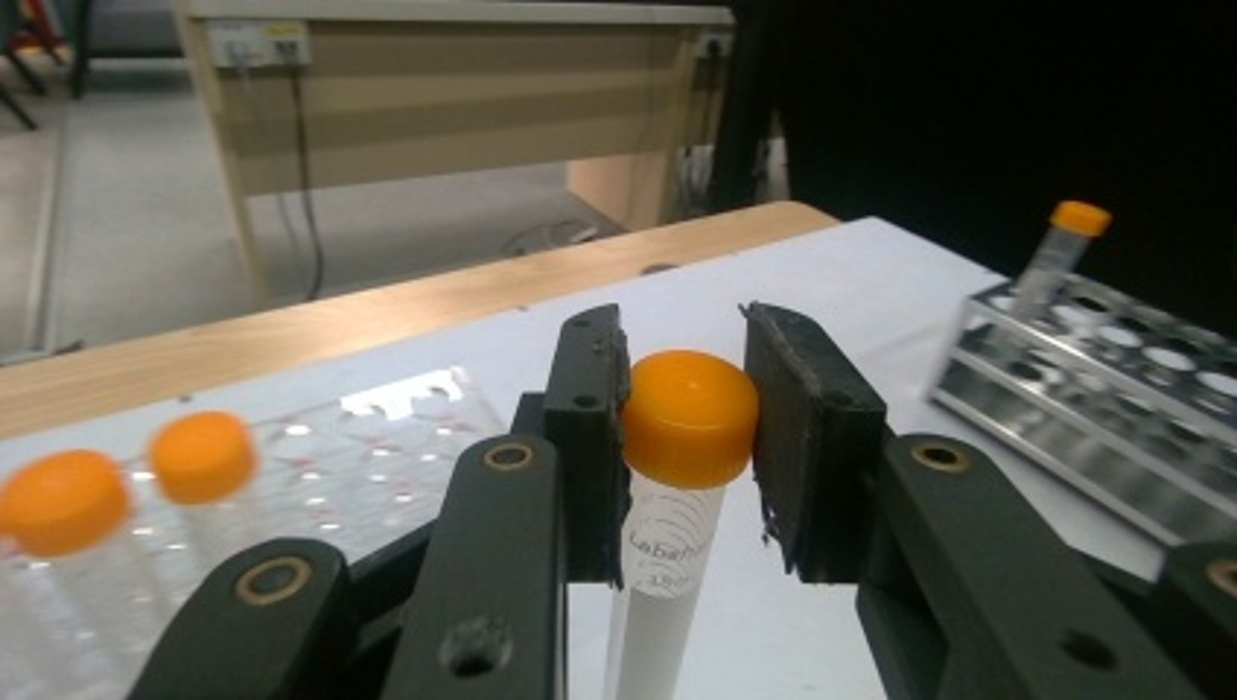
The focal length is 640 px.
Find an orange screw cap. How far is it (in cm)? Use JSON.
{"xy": [202, 459], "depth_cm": 14.1}
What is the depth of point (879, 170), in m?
1.274
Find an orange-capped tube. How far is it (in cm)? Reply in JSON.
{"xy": [692, 406], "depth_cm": 9.3}
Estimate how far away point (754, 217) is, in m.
0.658
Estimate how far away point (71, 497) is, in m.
0.129
